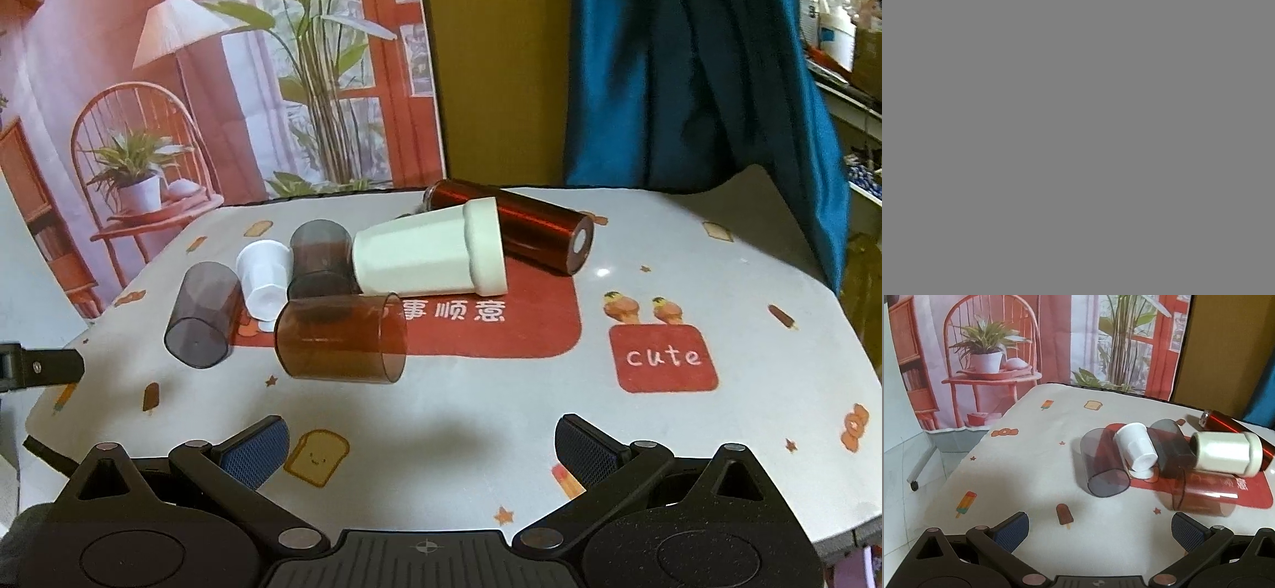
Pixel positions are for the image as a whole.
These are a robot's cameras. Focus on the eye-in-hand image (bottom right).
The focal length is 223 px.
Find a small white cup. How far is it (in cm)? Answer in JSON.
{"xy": [1137, 447], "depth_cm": 35.5}
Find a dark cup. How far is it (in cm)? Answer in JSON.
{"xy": [1170, 447], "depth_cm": 35.0}
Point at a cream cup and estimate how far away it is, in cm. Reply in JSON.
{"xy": [1228, 454], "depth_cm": 34.2}
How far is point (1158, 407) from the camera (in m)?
0.548
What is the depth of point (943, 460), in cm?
101.4
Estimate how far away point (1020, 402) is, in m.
0.533
